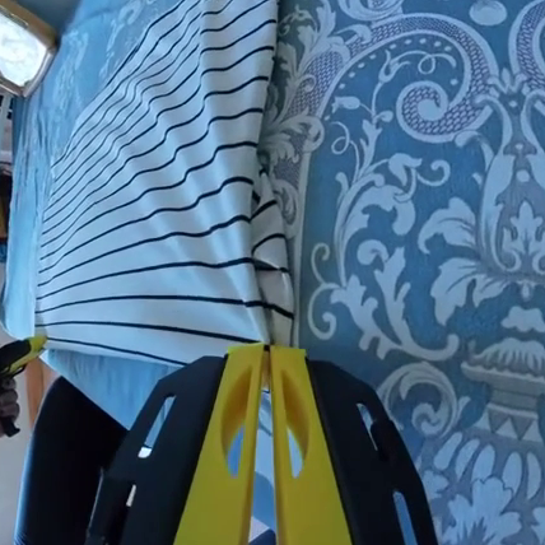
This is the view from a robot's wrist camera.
What distance is the point at (455, 523) from the camera at? (in cm) Leave out the unit.
15.4

For the log: distance between the point at (460, 82) and the point at (284, 320)? (in cm) Leave out the unit.
20.5

Judging by depth only, is the point at (145, 56) nearer to the viewer than the point at (205, 315)? (Y/N)
N

Next: the point at (483, 158) or the point at (284, 320), which is closer to the camera?
point at (483, 158)

Tell me which of the point at (4, 209) and the point at (460, 82) is more distant from the lens.
point at (4, 209)

Checking: how far is the point at (4, 209) from the point at (205, 315)? (in cm) Leave out the unit.
386.0

